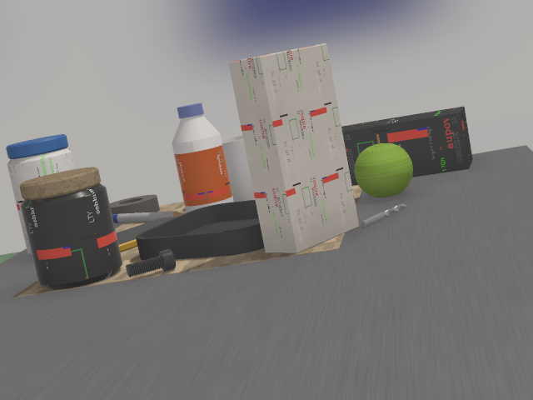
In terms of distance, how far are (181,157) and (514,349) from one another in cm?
66.4

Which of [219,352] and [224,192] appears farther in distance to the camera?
[224,192]

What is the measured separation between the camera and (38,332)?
72.0 cm

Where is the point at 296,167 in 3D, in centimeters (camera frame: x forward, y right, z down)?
(82.0, 2.6, -2.8)

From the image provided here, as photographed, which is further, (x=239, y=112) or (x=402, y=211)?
(x=402, y=211)

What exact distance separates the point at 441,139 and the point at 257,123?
347 millimetres

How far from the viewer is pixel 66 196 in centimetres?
84.2

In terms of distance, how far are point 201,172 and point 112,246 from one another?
0.819ft

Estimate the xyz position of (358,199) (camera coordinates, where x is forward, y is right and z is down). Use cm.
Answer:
(102.9, 10.0, 0.0)

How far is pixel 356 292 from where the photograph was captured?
2.164 feet

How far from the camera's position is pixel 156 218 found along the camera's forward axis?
3.727 feet

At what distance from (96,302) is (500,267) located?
1.086 ft

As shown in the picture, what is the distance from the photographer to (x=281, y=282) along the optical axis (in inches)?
28.79

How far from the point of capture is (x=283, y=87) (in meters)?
0.811

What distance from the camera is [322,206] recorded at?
84.3 centimetres

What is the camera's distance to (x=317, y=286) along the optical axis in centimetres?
69.8

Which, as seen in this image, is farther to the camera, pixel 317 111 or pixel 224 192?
pixel 224 192
